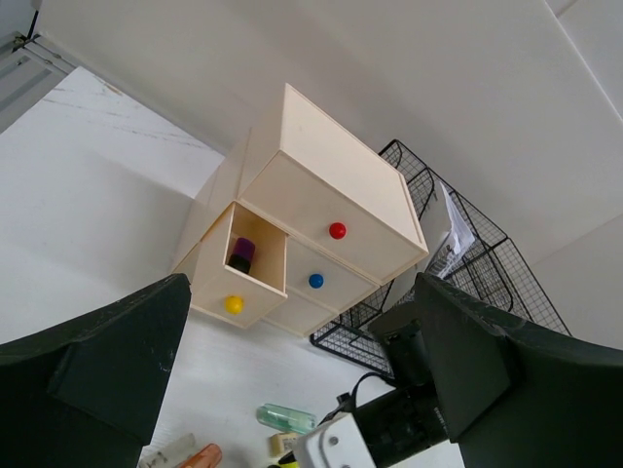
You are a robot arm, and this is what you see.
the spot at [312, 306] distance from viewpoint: 21.1 inches
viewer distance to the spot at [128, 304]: 4.3 inches
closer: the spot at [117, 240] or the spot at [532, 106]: the spot at [117, 240]
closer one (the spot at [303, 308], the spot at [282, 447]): the spot at [282, 447]
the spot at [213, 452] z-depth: 15.2 inches
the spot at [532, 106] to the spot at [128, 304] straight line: 31.9 inches
